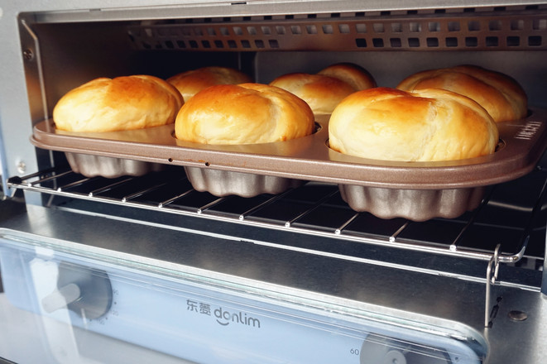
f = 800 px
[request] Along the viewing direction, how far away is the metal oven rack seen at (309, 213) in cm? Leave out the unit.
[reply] 46.9
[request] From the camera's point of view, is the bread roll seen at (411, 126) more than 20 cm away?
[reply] Yep
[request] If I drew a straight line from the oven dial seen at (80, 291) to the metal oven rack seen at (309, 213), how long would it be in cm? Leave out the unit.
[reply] 13.8
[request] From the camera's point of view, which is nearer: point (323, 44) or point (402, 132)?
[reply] point (402, 132)
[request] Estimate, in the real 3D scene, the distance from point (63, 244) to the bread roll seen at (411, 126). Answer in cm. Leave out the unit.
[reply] 21.0
